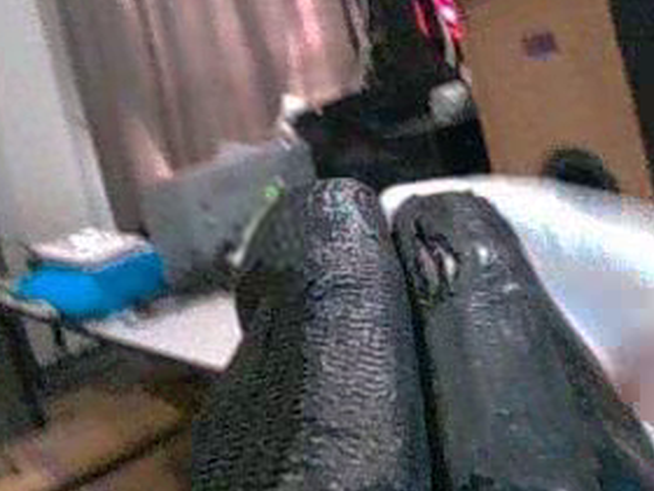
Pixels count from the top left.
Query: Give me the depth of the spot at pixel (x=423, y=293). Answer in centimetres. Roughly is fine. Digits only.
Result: 8
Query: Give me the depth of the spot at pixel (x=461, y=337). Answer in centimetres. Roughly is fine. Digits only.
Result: 7
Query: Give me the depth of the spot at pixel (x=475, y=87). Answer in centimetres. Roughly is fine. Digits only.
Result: 110
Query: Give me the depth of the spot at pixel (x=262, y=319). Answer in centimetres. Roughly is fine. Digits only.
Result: 7
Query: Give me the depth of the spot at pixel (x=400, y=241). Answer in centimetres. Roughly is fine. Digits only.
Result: 8
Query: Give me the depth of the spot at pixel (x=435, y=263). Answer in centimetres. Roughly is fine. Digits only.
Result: 8
